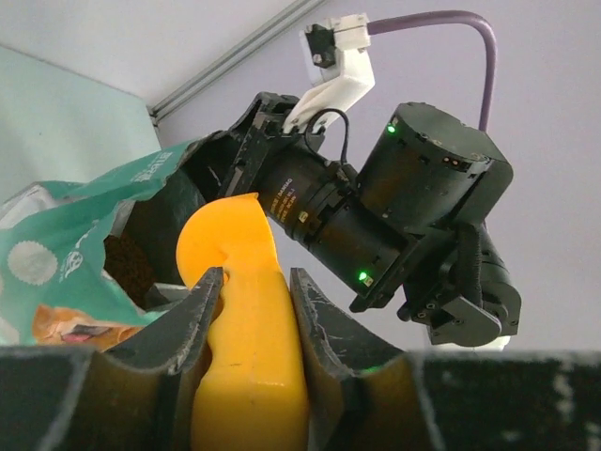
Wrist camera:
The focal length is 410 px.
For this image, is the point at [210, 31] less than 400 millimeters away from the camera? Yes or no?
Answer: no
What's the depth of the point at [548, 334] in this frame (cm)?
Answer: 72
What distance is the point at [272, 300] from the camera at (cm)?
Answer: 11
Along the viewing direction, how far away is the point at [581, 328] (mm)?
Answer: 699
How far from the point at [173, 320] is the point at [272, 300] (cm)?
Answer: 3
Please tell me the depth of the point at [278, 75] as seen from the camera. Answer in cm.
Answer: 92
